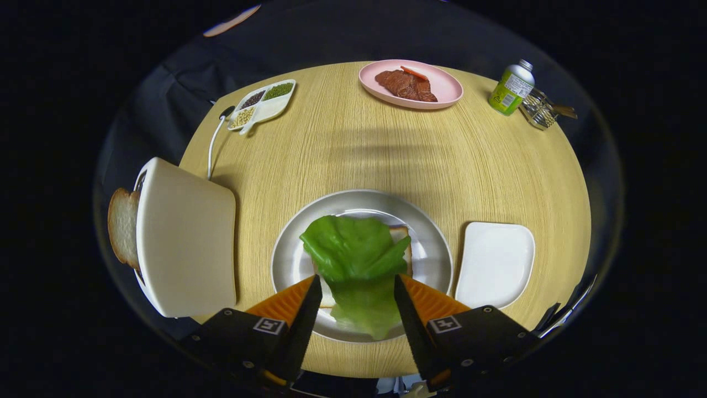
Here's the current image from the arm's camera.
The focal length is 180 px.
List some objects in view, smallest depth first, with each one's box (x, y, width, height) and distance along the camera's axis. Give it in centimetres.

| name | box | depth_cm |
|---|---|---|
| white divided dish | [455, 222, 80, 86] | 18.2 |
| round metal plate | [271, 190, 182, 153] | 18.9 |
| bread slice | [313, 226, 99, 82] | 19.4 |
| brown meat slice | [375, 70, 62, 32] | 24.5 |
| pink oval plate | [358, 59, 105, 50] | 26.4 |
| white divided dish | [226, 79, 70, 56] | 28.0 |

